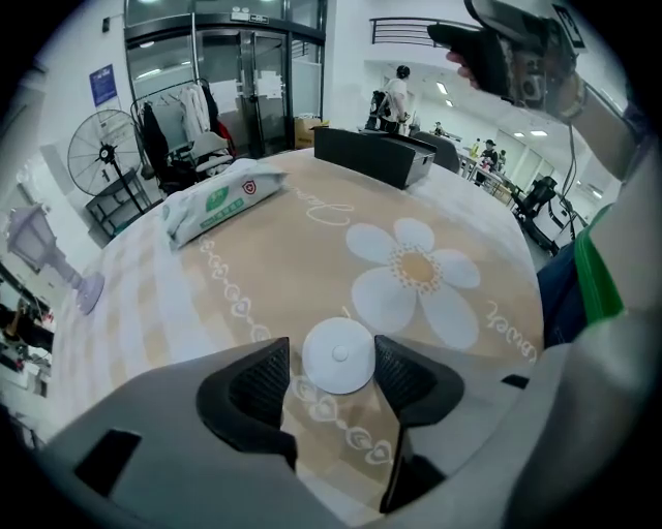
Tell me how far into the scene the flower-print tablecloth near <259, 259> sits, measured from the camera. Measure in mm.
156

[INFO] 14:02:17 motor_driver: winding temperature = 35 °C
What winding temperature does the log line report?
The log line reports a winding temperature of 35 °C.

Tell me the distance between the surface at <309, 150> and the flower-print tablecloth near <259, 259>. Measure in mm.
444

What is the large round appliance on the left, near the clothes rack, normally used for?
It is a fan, used to move air and cool a room.

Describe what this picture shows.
A gripper with black fingers is positioned around a round white object on a table with a flower-print cloth, with a packet, a black box and people in a bright room beyond.

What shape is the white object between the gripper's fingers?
Round, like a disc

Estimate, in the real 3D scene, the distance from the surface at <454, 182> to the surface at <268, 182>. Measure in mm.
524

